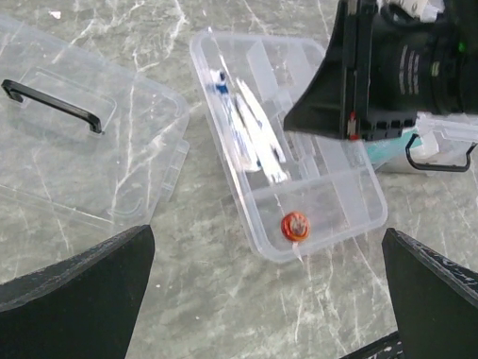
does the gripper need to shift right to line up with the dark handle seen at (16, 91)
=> Nope.
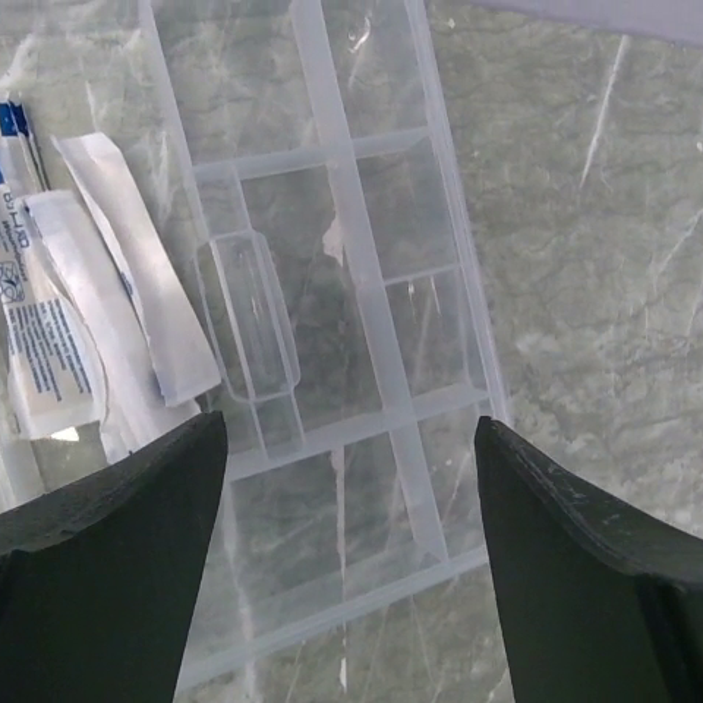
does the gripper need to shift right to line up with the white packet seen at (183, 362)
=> Nope.
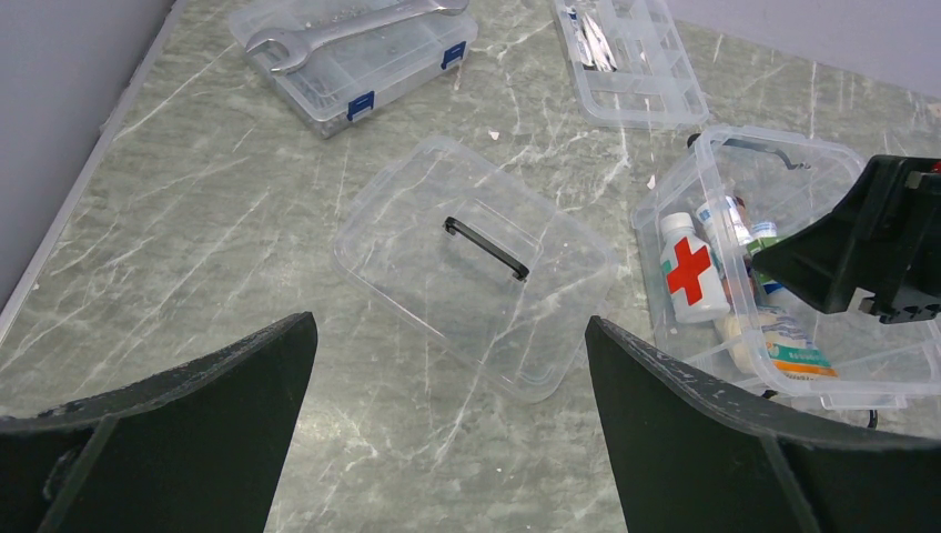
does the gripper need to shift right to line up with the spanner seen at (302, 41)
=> Nope.
